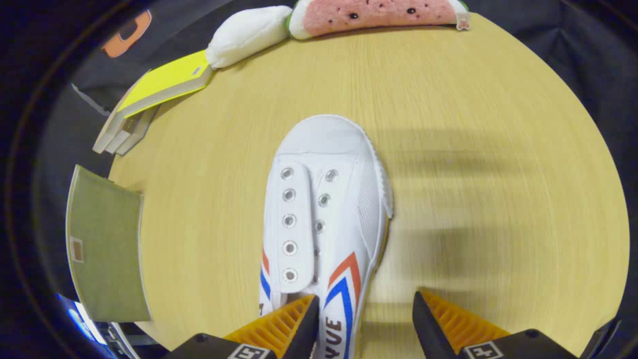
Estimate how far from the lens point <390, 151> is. roughly 0.174 m
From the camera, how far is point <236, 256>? roughly 0.187 m
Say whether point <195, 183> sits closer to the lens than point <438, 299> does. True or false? false
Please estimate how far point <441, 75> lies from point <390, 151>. roughly 0.124 m
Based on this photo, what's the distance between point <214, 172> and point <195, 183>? roughly 0.044 m
